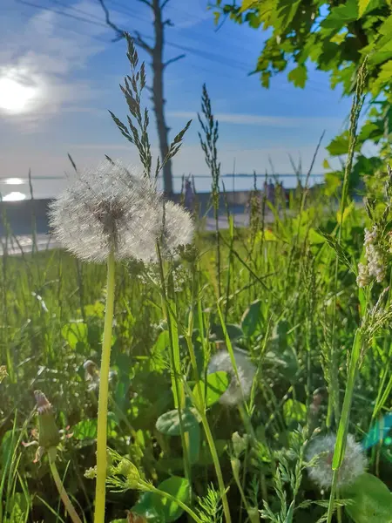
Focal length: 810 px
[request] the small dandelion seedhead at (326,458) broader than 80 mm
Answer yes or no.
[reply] no
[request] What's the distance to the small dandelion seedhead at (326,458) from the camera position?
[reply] 638 mm
